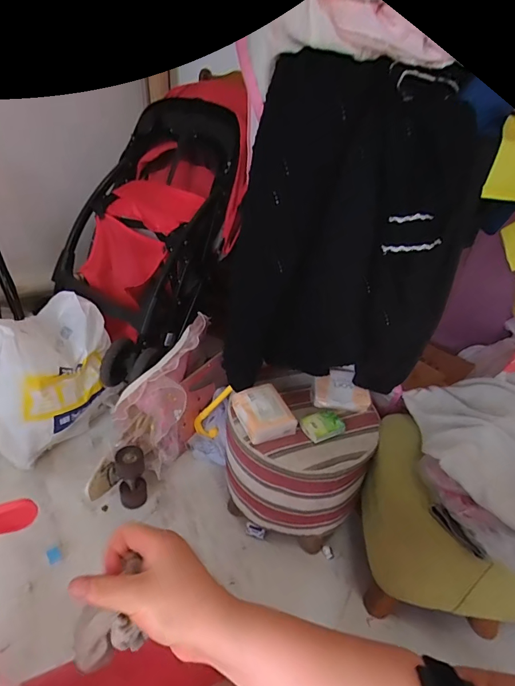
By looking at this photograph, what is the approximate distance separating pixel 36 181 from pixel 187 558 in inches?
42.68

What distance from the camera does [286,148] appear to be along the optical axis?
0.638m

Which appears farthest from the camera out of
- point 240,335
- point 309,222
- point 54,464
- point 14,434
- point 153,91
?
point 153,91

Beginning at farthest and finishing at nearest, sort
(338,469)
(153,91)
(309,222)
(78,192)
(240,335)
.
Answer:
(153,91)
(78,192)
(240,335)
(338,469)
(309,222)

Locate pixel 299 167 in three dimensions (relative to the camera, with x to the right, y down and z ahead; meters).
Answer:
(0.065, -0.270, 0.638)

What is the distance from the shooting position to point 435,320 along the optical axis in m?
0.714

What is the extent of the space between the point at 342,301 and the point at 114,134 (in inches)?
35.55

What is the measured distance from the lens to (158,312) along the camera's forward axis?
3.507 feet

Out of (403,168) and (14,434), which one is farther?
(14,434)

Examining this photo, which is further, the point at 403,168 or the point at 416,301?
the point at 416,301

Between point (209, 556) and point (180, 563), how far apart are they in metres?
0.613

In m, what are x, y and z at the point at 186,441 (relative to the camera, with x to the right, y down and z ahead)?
(-0.182, 0.252, 1.060)

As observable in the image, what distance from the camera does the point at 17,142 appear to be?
3.337ft

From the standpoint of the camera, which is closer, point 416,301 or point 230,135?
point 416,301

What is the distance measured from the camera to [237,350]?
2.730 feet

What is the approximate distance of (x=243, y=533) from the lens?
889 millimetres

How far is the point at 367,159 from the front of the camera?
1.933 ft

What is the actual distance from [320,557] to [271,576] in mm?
117

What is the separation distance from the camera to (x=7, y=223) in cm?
105.9

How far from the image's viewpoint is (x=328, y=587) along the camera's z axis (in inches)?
32.33

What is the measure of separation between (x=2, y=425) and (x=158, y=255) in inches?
21.17

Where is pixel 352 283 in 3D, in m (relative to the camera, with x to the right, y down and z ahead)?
(0.162, -0.102, 0.709)

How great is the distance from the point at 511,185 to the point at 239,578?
0.852 meters
